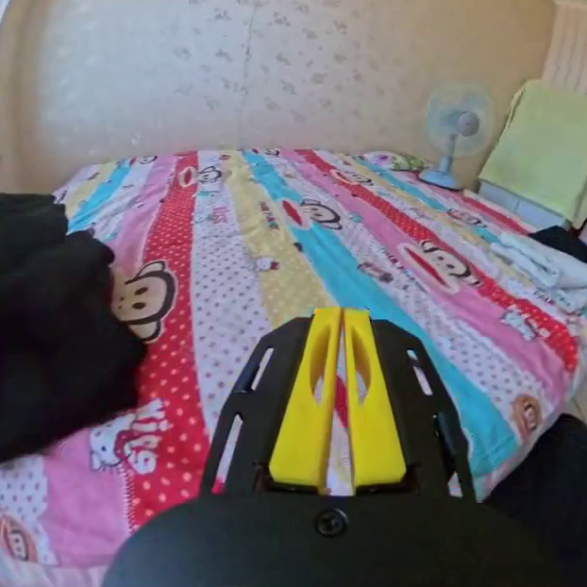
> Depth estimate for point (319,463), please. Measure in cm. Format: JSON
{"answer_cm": 6.0}
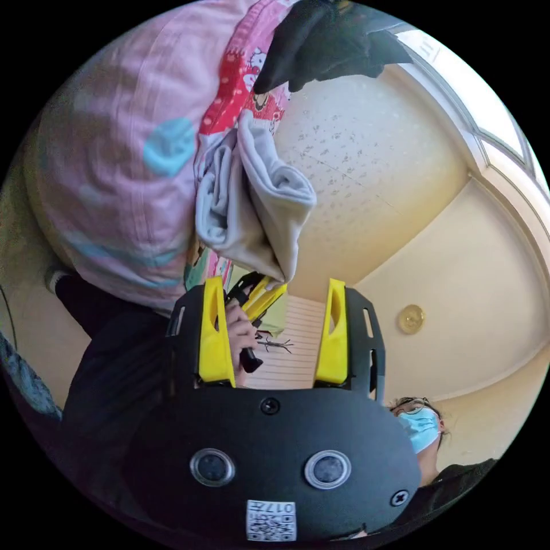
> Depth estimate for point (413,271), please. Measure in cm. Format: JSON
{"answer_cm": 197.9}
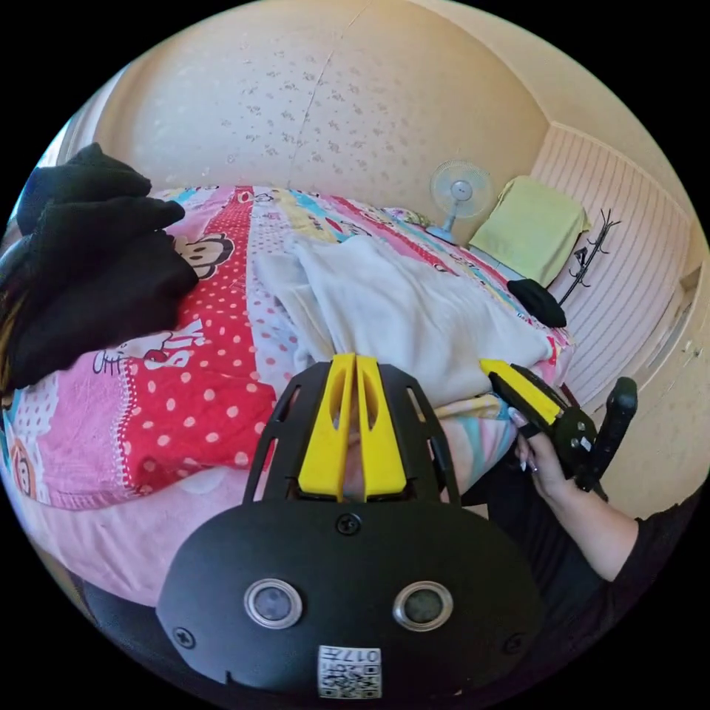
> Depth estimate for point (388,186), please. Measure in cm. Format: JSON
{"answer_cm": 124.7}
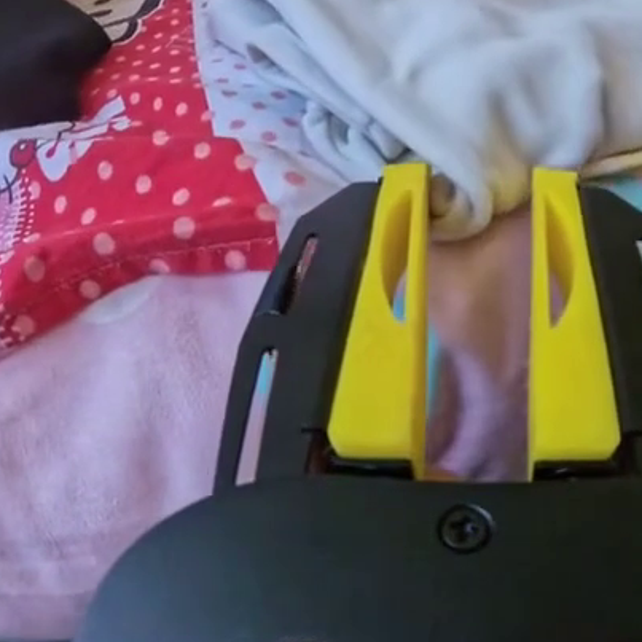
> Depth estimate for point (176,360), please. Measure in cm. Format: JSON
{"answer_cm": 15.7}
